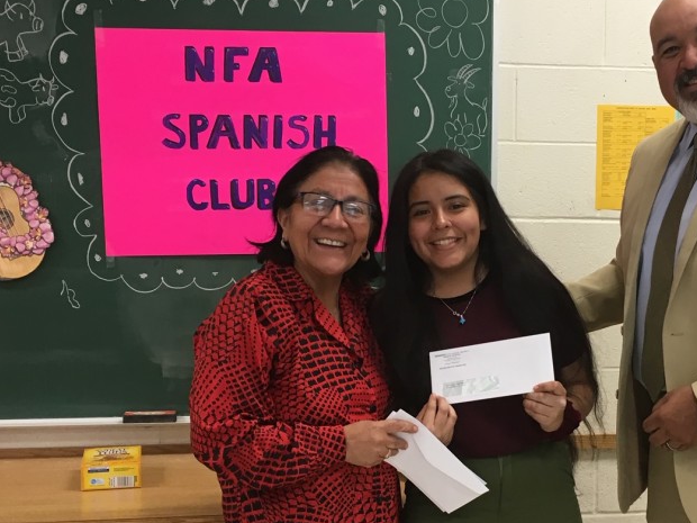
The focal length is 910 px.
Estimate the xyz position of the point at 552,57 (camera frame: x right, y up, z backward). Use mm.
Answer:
(560, 556, -2488)

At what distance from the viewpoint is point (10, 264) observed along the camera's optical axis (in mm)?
2485

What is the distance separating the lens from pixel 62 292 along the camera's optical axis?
98.1 inches

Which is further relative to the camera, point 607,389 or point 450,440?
point 607,389

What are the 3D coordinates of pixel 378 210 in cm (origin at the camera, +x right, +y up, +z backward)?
(6, 10, -179)

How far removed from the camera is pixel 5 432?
2.52 meters

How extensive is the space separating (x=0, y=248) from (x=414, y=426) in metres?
1.36

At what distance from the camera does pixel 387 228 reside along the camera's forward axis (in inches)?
72.4

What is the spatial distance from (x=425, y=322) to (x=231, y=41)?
42.2 inches

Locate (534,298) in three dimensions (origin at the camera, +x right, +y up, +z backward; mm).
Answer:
(367, -73, -1768)

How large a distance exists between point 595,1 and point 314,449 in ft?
5.07

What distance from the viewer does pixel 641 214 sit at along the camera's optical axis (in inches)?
74.2

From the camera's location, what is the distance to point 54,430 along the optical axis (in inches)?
99.1

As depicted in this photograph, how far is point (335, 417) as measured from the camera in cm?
166

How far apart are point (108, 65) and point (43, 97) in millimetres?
182

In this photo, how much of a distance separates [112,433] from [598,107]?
1.59 metres

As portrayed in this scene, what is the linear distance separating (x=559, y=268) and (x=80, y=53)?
137 cm

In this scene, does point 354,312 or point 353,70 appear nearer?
point 354,312

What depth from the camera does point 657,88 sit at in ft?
8.14

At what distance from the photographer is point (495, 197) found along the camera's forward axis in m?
1.82

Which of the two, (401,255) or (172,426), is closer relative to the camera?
(401,255)
